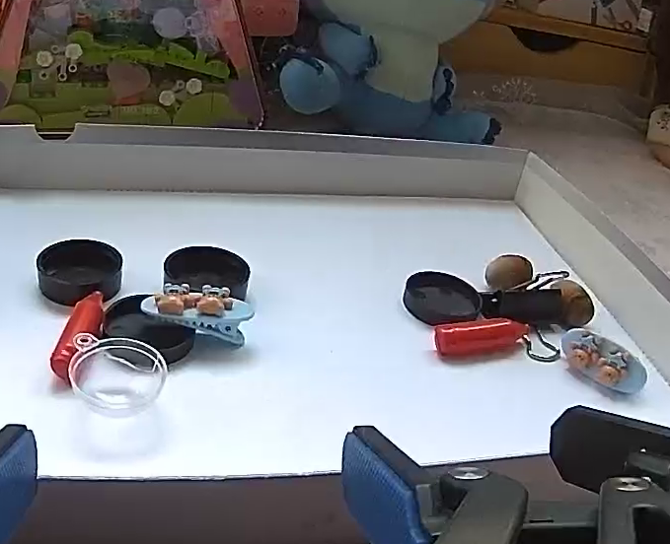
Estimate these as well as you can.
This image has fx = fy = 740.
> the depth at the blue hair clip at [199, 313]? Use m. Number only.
0.254
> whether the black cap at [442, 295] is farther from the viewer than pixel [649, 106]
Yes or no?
No
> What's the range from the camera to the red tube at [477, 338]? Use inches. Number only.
11.3
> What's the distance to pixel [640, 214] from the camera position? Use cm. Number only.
46.5
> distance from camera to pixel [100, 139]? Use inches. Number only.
13.6
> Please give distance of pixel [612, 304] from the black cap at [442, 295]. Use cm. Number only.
9.2
